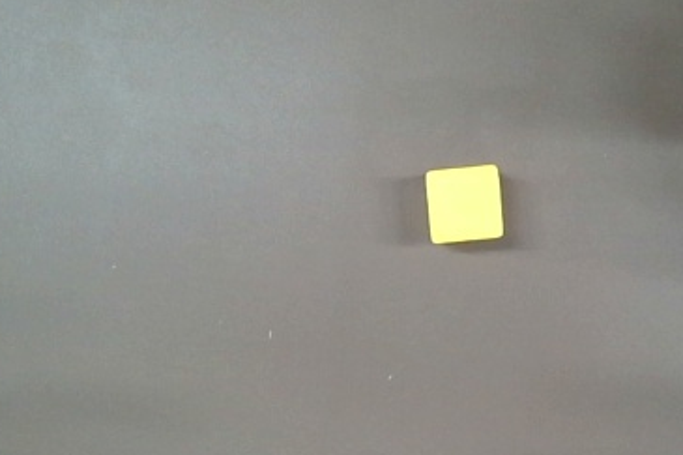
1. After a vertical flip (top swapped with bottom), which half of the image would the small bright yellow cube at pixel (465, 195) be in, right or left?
right
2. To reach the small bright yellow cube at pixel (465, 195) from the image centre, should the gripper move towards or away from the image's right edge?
towards
